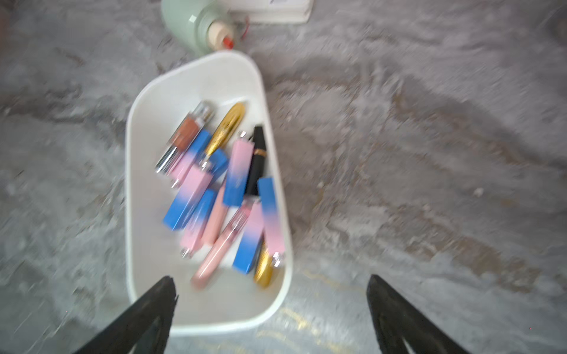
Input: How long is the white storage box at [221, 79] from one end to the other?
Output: 9.9 in
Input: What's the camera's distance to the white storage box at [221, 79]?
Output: 9.5 in
